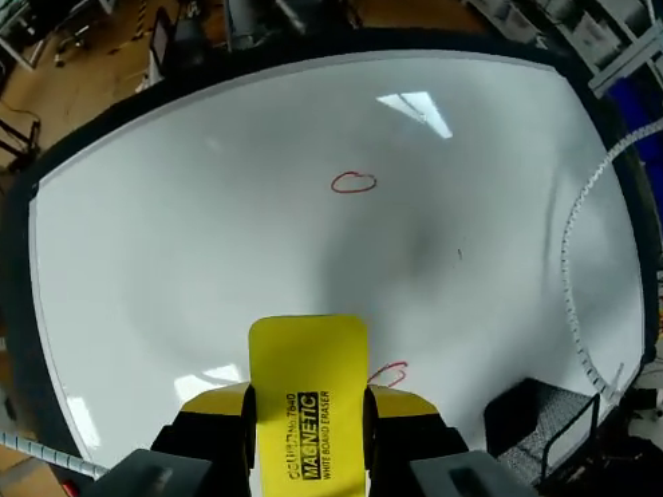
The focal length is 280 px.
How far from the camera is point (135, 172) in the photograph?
22.2 centimetres

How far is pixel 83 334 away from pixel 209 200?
18.9 cm

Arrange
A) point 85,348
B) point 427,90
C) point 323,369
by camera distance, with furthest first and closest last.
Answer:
point 427,90 > point 85,348 > point 323,369

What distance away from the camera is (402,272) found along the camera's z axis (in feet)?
0.75

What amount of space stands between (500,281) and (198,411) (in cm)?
26.3

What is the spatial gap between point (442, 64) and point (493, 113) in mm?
85

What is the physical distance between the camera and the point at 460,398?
8.40 inches

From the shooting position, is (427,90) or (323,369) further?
(427,90)

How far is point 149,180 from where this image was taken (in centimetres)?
22.2

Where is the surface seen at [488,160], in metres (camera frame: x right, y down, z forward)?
(0.167, -0.095, 0.258)

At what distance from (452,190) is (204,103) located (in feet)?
0.85

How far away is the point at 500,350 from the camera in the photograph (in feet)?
0.74

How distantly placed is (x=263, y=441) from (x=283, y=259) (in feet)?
0.48

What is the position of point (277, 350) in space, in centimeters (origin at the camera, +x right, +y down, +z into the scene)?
(-2.0, 3.8, 10.0)

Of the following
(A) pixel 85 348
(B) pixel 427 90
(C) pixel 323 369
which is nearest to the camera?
(C) pixel 323 369

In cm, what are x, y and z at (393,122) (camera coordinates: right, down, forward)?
(6.1, -12.3, 25.3)

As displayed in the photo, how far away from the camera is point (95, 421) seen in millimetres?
172

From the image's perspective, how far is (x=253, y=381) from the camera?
97 millimetres

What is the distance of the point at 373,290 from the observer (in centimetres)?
22.3

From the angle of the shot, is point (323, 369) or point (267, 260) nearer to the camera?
point (323, 369)

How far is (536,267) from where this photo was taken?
0.798ft

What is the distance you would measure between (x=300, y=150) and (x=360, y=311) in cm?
14.6

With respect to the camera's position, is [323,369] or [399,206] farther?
[399,206]
